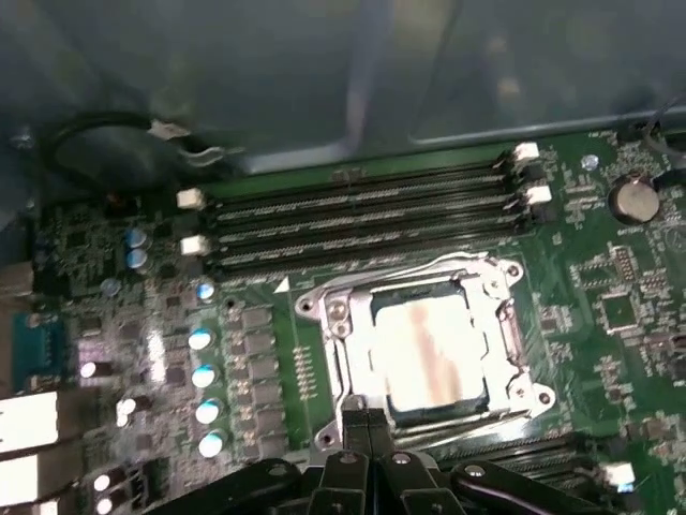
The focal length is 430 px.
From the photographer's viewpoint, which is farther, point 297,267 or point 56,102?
point 297,267

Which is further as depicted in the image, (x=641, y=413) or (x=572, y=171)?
(x=572, y=171)

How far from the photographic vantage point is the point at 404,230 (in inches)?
7.59

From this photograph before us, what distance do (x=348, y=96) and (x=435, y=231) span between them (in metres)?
0.073

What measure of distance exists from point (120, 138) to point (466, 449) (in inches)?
7.03

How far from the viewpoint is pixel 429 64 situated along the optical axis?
142mm

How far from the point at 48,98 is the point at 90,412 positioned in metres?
0.118

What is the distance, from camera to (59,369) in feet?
0.564

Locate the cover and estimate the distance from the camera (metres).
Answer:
[488, 274], 0.187 metres

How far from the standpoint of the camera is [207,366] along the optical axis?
17.1 centimetres

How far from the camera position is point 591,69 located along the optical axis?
0.160m

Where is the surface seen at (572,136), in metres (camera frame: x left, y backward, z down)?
(-0.115, -0.209, -0.062)

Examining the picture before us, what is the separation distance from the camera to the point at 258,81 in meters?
0.139

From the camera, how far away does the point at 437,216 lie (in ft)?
0.636

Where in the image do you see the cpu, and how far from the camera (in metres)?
[427,361], 0.174 metres

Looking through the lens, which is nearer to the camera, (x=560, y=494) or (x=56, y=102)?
(x=560, y=494)

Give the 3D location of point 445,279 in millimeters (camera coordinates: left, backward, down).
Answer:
(-45, -185, 8)

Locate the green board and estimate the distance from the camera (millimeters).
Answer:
[600,321], 190 millimeters

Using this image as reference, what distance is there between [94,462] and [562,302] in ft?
0.682

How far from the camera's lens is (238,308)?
18.2 centimetres
